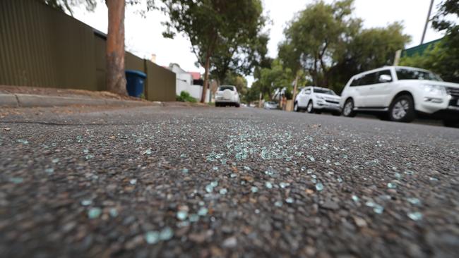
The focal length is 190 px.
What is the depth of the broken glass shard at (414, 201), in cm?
63.5
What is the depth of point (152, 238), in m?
0.424
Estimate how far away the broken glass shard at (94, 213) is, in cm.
48.5
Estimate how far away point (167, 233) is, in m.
0.437
